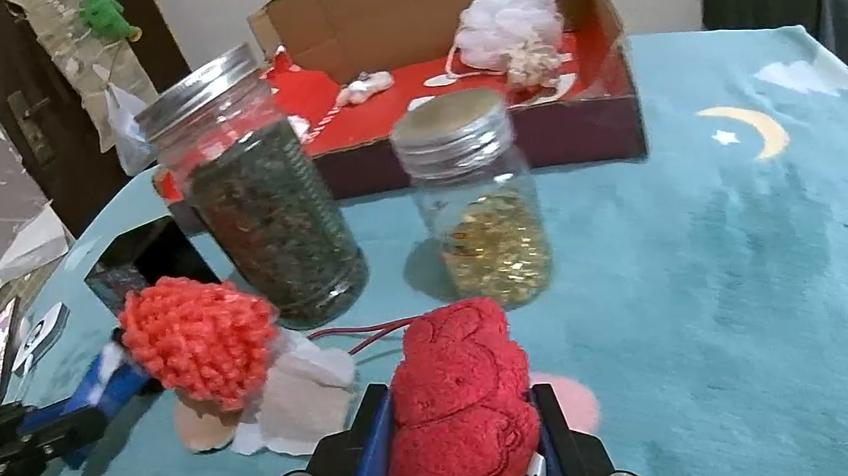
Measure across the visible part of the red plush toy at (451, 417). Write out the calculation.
Actual size ~ 3.6 cm
Endpoints: (394, 416), (539, 421)
Size in the image = sqrt((539 - 394)**2 + (421 - 416)**2) = 145 px
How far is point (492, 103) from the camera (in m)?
0.138
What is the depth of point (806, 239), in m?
0.150
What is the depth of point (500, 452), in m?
0.094
